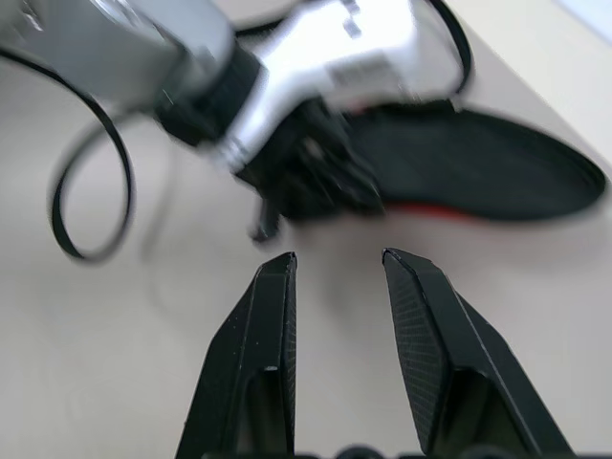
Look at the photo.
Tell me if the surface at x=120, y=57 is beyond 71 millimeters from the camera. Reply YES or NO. YES
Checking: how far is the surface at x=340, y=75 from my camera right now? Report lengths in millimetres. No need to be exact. 168
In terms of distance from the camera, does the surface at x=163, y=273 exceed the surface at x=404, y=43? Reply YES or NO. YES
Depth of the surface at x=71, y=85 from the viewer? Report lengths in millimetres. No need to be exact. 158
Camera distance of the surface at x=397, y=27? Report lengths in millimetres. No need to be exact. 156
